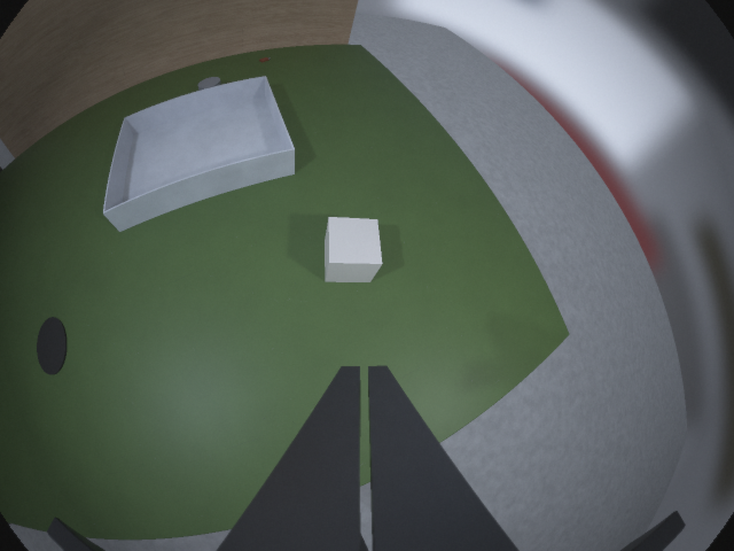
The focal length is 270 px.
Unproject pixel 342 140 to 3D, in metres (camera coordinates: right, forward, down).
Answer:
(-0.042, 0.422, -0.229)

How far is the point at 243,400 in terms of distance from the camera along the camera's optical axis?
0.827ft

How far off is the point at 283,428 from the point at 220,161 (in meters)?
0.382

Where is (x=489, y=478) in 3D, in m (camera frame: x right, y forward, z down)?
(0.650, 1.060, 1.077)

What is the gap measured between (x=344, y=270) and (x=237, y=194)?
0.646 feet

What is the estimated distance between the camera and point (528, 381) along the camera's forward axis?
51.82 inches

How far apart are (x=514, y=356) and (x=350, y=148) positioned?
415 millimetres

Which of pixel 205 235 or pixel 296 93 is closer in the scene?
pixel 205 235

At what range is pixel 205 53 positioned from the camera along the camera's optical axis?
51.0 centimetres

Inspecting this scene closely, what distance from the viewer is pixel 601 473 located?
1.150 m

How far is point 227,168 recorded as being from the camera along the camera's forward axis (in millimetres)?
301

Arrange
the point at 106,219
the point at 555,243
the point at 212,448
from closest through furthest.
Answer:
the point at 212,448, the point at 106,219, the point at 555,243

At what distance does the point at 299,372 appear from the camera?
0.278 m

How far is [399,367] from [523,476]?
5.181ft

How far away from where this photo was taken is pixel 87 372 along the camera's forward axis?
0.658 feet

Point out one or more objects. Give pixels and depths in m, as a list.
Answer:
- block (351, 249): 0.284 m
- bin (194, 148): 0.352 m

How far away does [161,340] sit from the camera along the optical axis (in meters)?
0.250

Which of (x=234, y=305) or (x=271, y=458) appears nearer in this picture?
(x=271, y=458)
